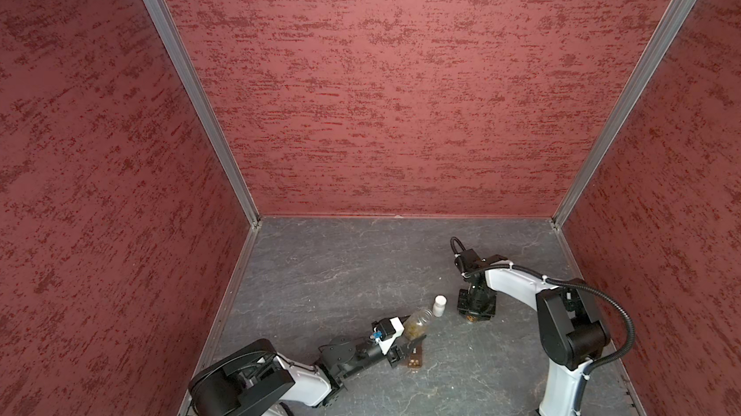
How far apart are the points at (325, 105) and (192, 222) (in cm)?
50.2
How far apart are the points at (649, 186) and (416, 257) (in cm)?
68.6
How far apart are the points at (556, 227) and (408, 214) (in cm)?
58.5
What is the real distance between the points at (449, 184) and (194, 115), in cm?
81.5
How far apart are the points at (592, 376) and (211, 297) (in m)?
1.14
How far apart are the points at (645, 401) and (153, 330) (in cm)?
126.2
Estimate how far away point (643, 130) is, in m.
0.86
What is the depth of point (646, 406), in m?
0.85
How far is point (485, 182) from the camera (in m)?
1.14
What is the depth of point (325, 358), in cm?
63.3
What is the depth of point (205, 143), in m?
0.97
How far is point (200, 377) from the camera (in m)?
0.46
